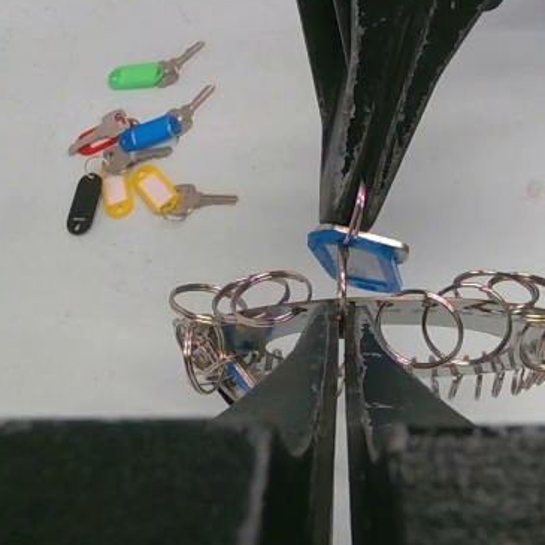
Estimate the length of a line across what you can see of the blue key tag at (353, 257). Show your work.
Real span ≈ 2.4 cm
Edge pixels: (308, 247), (399, 269)
Span in pixels = sqrt((399 - 308)^2 + (269 - 247)^2) = 94 px
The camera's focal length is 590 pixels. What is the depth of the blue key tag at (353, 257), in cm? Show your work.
Depth = focal length * real span / span in pixels = 590 * 2.4 / 94 = 15.1 cm
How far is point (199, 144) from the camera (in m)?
0.448
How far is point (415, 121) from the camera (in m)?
0.130
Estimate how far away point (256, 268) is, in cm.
40.3
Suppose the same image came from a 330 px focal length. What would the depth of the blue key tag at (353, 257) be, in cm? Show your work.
Depth = focal length * real span / span in pixels = 330 * 2.4 / 94 = 8.4 cm
